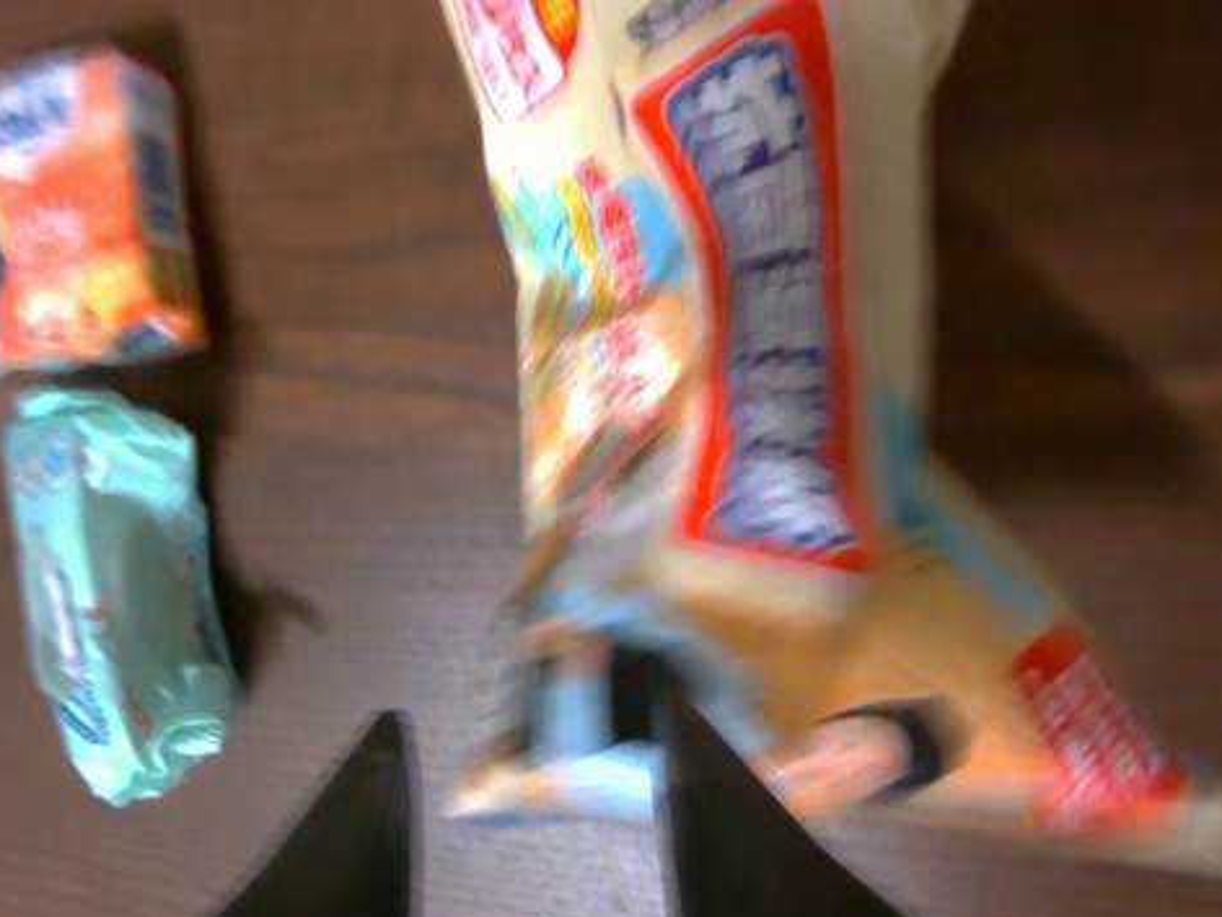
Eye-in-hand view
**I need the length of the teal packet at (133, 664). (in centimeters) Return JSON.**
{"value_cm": 11.3}

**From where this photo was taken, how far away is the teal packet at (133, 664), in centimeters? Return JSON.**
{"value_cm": 21.5}

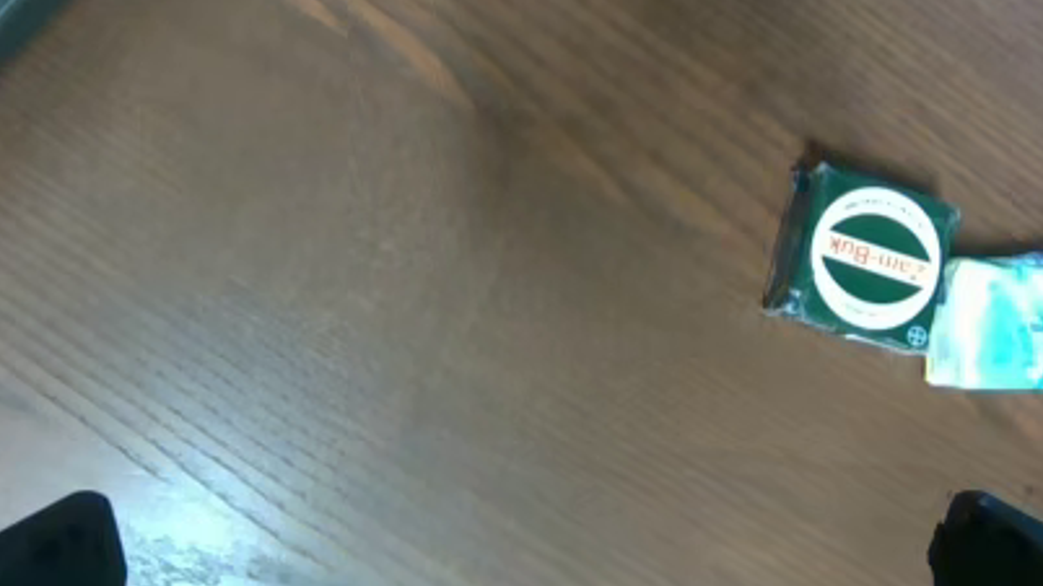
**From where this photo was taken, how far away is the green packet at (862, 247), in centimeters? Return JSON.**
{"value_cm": 33.0}

